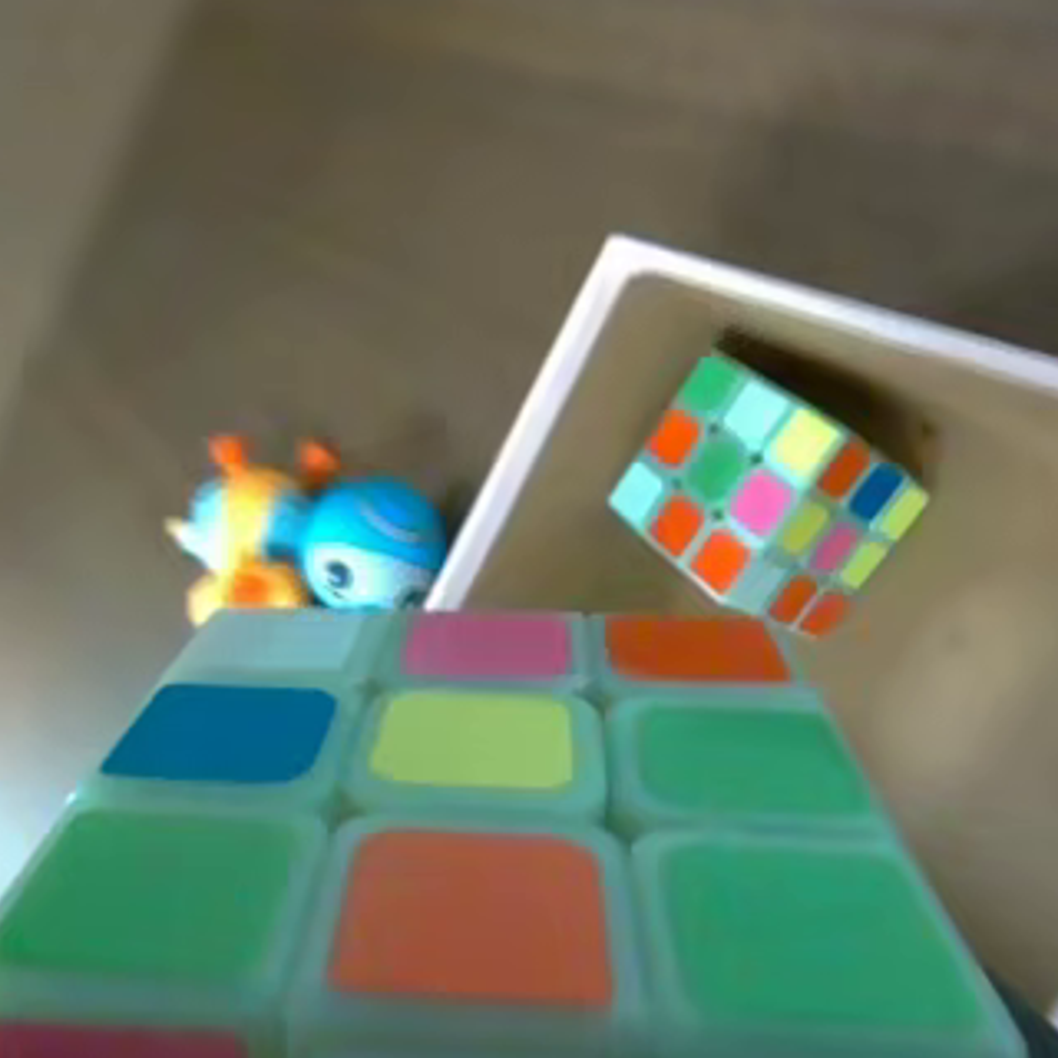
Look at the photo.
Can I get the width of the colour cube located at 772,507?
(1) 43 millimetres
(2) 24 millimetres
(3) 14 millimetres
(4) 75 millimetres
4
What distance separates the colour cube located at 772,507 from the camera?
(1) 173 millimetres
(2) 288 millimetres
2
